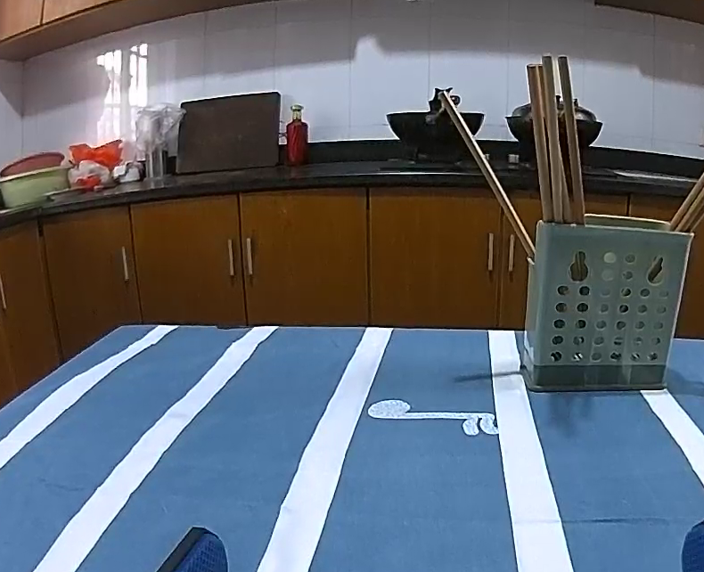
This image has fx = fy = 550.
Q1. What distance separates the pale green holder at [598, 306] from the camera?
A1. 42 centimeters

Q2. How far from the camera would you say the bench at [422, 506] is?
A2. 30 centimeters

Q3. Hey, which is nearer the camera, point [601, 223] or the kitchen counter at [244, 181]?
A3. point [601, 223]

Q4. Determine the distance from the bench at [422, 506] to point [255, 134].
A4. 198 centimeters

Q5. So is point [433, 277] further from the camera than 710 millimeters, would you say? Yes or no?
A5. yes

